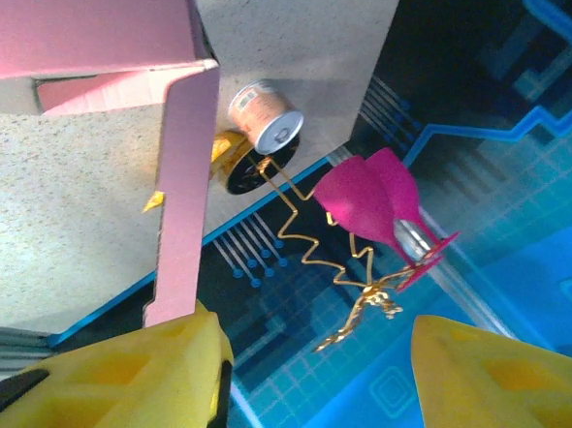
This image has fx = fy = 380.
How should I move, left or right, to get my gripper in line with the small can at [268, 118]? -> left
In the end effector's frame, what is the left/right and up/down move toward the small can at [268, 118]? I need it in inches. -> left 2.3 inches, then down 2.0 inches
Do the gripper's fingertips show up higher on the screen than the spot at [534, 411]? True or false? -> true
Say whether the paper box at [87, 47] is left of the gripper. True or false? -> true
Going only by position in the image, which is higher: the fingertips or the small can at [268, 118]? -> the small can at [268, 118]
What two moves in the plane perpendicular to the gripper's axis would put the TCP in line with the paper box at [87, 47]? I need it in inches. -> left 2.8 inches, then up 2.4 inches
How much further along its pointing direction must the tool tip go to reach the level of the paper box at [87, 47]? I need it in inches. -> 2.1 inches
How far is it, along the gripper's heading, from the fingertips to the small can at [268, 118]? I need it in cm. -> 38.0 centimetres
